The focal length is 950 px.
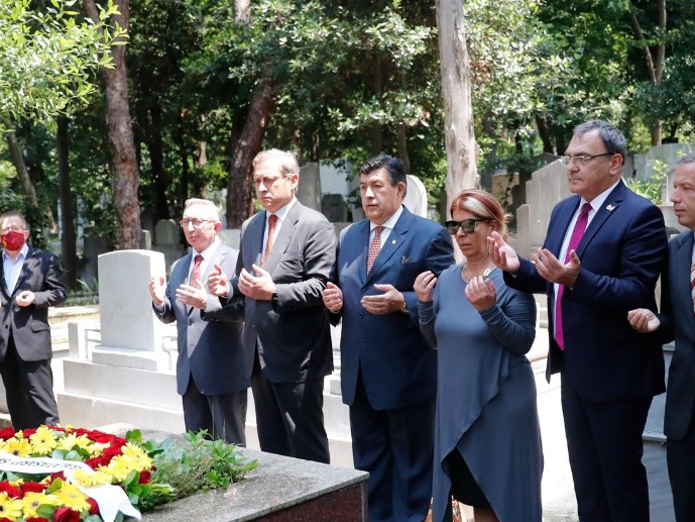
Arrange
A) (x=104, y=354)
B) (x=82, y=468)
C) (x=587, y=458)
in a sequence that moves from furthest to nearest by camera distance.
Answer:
(x=104, y=354) > (x=587, y=458) > (x=82, y=468)

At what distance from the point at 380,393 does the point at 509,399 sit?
2.81 ft

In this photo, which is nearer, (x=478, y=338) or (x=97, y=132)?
(x=478, y=338)

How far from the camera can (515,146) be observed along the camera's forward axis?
85.6 ft

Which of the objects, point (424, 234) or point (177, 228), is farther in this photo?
point (177, 228)

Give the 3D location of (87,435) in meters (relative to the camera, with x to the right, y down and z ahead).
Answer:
(-1.18, 0.79, 4.33)

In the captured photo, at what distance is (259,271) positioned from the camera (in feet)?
17.0

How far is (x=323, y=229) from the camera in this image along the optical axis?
562cm

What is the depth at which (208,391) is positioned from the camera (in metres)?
5.90

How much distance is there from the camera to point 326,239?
5.56 meters

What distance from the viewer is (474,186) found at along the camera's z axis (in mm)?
13295

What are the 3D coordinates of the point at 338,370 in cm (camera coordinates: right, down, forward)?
(-8, 94, 820)

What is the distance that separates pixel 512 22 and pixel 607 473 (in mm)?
13930

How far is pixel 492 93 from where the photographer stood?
55.7 ft

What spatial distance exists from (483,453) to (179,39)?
2150 centimetres

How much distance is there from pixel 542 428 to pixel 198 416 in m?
2.48

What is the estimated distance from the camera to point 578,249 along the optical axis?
14.4 ft

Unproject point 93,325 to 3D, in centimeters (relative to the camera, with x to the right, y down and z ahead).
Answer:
(-310, 79, 1166)

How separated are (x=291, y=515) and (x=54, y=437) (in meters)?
1.24

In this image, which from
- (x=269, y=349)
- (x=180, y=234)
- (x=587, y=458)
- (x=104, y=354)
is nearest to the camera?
(x=587, y=458)

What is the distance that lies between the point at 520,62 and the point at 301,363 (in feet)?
42.4

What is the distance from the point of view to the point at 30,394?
7.82 meters

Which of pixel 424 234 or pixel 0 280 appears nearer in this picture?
pixel 424 234
